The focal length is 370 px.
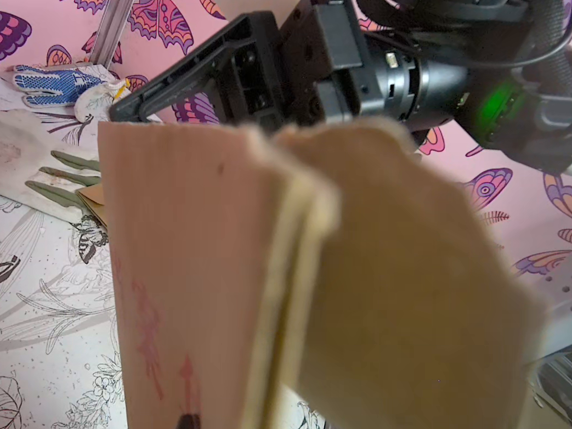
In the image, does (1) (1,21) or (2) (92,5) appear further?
(2) (92,5)

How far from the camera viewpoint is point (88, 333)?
37.4 cm

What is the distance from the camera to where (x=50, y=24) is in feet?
2.003

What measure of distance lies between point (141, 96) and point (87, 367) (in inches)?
12.25

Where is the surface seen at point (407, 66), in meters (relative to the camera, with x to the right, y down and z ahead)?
(0.056, -0.068, 0.204)

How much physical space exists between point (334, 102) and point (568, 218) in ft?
2.338

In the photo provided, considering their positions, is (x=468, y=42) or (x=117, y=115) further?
(x=468, y=42)

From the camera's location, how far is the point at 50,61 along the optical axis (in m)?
0.662

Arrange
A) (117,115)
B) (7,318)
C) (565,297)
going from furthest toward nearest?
1. (565,297)
2. (7,318)
3. (117,115)

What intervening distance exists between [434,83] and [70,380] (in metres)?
0.383

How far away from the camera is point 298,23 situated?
17.2 cm

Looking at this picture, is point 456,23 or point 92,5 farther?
point 92,5

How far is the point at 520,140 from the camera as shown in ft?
0.777

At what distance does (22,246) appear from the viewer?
381mm

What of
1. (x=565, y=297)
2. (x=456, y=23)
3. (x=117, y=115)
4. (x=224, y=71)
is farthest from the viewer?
(x=565, y=297)

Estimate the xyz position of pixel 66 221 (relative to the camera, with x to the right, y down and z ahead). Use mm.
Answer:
(-295, 9, 445)

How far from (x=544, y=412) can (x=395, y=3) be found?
1103 millimetres

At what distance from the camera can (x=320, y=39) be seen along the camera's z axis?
16.2 centimetres

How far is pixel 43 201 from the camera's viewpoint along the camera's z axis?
43.1 cm

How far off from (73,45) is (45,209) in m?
0.441

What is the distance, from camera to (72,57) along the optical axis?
71.6 cm

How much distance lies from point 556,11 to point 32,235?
488 millimetres

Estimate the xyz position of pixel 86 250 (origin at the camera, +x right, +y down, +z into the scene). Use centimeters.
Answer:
(-26.2, 4.4, 44.0)
